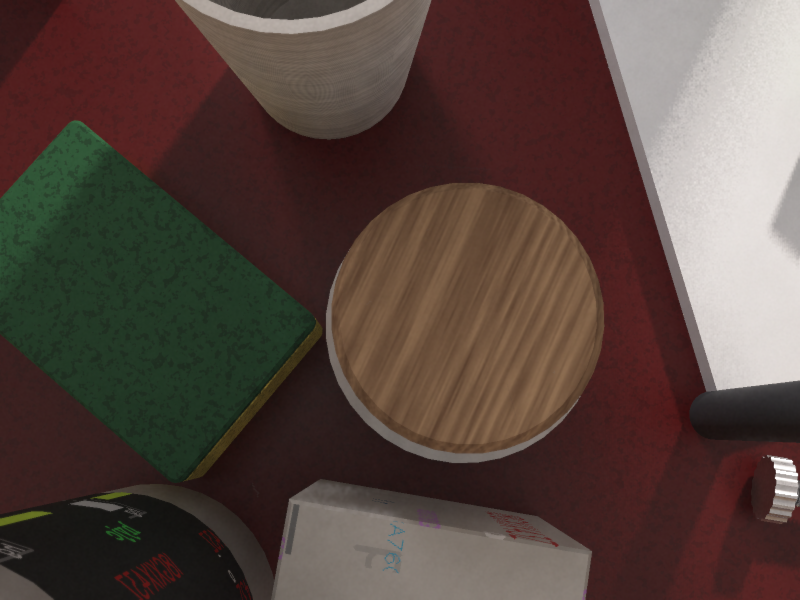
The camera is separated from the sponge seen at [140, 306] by 27 centimeters.
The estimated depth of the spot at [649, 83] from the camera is 30 centimeters.
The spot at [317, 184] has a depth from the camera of 30 centimeters.
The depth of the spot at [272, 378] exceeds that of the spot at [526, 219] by 7 centimeters.
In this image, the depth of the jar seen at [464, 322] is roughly 20 centimeters.
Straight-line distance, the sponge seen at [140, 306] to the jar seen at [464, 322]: 11 centimeters.
